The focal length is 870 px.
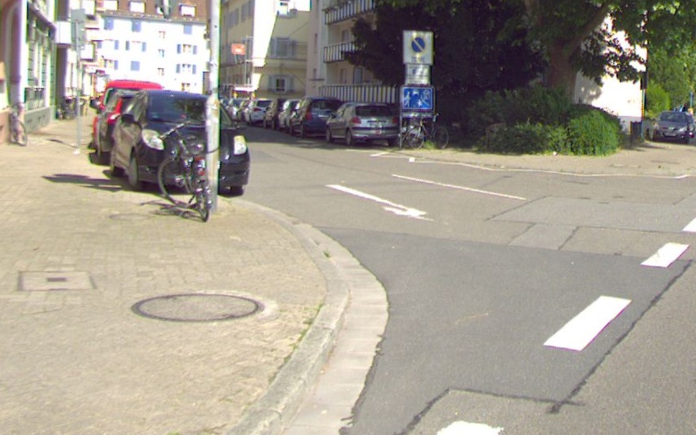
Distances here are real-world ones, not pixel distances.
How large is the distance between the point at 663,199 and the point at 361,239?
6739 millimetres

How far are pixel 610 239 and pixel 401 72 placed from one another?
897 inches

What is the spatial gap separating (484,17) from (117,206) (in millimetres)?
23120

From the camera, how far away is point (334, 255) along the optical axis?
8.72 meters

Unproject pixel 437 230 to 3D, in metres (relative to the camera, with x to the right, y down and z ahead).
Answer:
(1.08, 0.15, 10.28)

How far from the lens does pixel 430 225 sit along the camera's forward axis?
10679mm

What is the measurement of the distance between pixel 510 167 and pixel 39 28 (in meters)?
19.3

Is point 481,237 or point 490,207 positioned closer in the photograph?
point 481,237

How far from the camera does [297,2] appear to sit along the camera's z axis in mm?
77384

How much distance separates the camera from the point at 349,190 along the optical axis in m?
14.6

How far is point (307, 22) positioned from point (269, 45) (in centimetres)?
404

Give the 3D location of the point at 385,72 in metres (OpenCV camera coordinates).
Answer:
(1.41, -5.20, 32.21)

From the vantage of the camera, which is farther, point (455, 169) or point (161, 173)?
point (455, 169)

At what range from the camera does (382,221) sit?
36.3ft

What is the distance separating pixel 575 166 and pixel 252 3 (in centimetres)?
6015

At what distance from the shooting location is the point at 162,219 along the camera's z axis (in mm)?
10346

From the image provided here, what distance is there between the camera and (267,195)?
1371cm

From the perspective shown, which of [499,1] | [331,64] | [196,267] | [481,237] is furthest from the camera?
[331,64]

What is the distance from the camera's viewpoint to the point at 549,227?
10722 millimetres

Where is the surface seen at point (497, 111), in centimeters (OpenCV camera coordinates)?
(483, -327, 2744)

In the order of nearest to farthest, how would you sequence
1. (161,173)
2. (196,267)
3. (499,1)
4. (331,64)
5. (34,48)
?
1. (196,267)
2. (161,173)
3. (34,48)
4. (499,1)
5. (331,64)

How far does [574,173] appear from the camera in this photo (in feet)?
64.2

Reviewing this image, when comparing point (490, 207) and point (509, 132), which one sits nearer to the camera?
point (490, 207)
